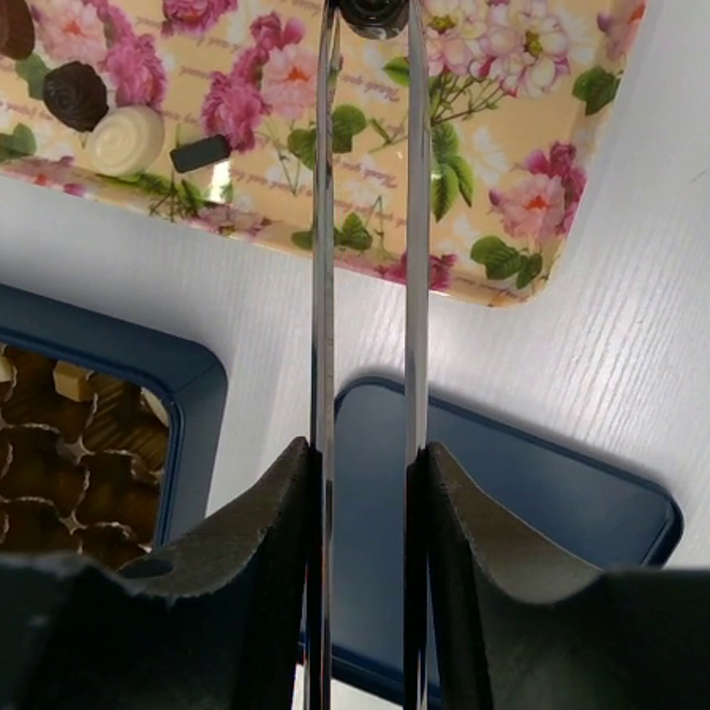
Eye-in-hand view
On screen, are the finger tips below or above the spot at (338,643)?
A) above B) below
A
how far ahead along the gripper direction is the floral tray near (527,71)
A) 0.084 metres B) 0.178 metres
B
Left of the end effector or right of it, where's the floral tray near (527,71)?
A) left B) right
B
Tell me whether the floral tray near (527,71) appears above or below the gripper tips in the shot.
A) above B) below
A
